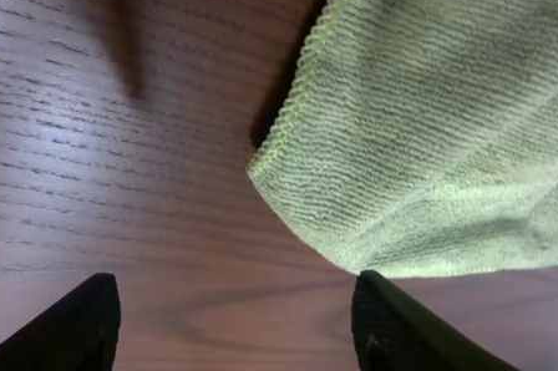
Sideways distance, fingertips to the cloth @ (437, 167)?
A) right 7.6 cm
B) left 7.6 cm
A

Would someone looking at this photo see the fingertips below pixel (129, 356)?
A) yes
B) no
B

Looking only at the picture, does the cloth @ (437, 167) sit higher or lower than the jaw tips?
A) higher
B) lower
A

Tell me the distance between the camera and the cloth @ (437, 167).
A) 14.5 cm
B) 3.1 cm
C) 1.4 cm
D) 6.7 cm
A

